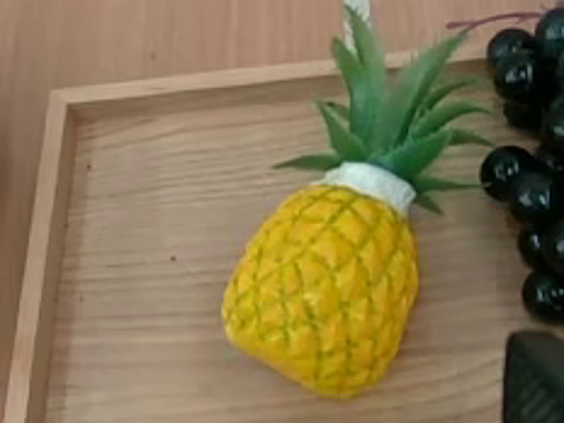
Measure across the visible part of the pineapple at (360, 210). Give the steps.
Physical size ≈ 12.5 cm
Edges: (289, 377), (431, 46)
Size in pixels = sqrt((431 - 289)^2 + (377 - 46)^2) = 360 px
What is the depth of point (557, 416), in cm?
9.5
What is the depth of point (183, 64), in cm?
42.7
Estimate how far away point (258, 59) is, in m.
0.424
